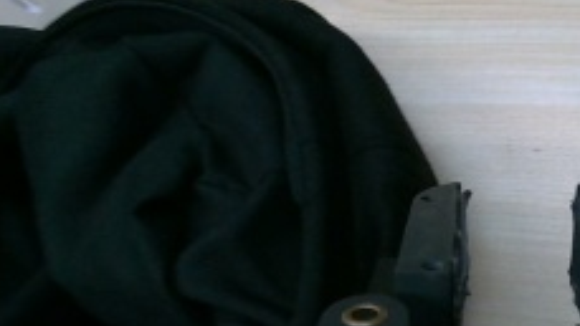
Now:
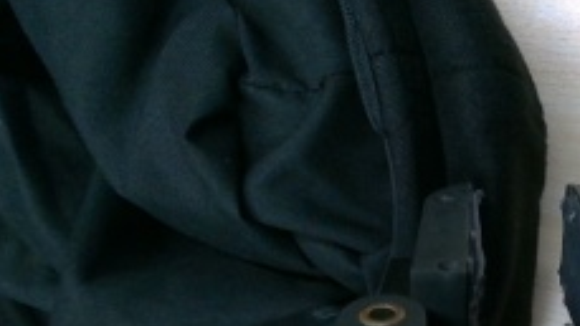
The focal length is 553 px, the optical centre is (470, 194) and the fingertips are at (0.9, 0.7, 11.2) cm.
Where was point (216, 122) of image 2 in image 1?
[164, 210]
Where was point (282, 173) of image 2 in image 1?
[212, 249]
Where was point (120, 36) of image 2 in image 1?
[101, 145]
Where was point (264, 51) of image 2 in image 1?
[219, 160]
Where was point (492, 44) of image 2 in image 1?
[396, 133]
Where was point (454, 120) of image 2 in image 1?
[362, 188]
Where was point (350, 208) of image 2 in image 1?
[265, 288]
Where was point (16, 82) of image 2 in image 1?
out of view
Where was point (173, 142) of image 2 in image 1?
[120, 222]
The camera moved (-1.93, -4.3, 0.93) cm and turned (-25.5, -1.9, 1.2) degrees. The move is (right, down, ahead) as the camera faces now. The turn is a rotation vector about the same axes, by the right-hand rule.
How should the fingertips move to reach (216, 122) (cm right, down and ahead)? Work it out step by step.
In image 1: (164, 210)
Lens distortion: small
Corrected for the turn = (164, 210) rotated by (25.5, 1.9, -1.2) degrees = (160, -41)
Parallax in y = -41 − 122 = -163 px
Pixels from centre = -41 − 194 = -235 px
Depth = (focal length × move down − pixels from centre × move ahead) ÷ parallax = (553 × (-4.3) − (-235) × 0.93) ÷ (-163) = (-2377.9 − (-218.55)) ÷ (-163) = -2159.35 ÷ (-163) = 13.2 cm
Right of the camera = (x − centre x) × depth ÷ focal length = (216 − 470) × 13.2 ÷ 553 = -6.1 cm
Down from the camera = (y − centre y) × depth ÷ focal length = (122 − 194) × 13.2 ÷ 553 = -1.7 cm
From the fingertips = (right, down, depth) − fingertips = (-6.1, -1.7, 13.2) − (0.9, 0.7, 11.2) = (-7.0, -2.4, 2.0) cm
Would the fingertips close on that exact spot? no
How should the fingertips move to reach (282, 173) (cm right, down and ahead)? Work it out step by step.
In image 1: (212, 249)
Lens distortion: small
Corrected for the turn = (212, 249) rotated by (25.5, 1.9, -1.2) degrees = (219, 1)
Parallax in y = 1 − 173 = -172 px
Pixels from centre = 1 − 194 = -193 px
Depth = (focal length × move down − pixels from centre × move ahead) ÷ parallax = (553 × (-4.3) − (-193) × 0.93) ÷ (-172) = (-2377.9 − (-179.49)) ÷ (-172) = -2198.41 ÷ (-172) = 12.8 cm
Right of the camera = (x − centre x) × depth ÷ focal length = (282 − 470) × 12.8 ÷ 553 = -4.4 cm
Down from the camera = (y − centre y) × depth ÷ focal length = (173 − 194) × 12.8 ÷ 553 = -0.5 cm
From the fingertips = (right, down, depth) − fingertips = (-4.4, -0.5, 12.8) − (0.9, 0.7, 11.2) = (-5.3, -1.2, 1.6) cm
Would the fingertips close on that exact spot? no
